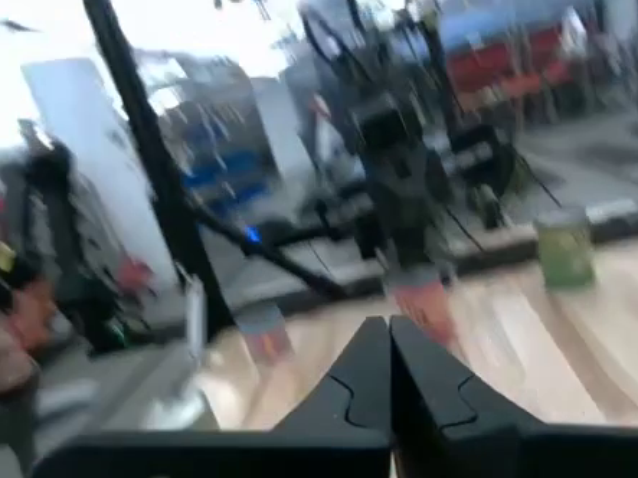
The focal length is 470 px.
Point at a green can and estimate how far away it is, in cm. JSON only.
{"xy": [563, 228], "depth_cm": 59.2}
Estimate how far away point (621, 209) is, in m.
0.797
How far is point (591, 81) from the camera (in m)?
4.384
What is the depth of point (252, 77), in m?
3.468
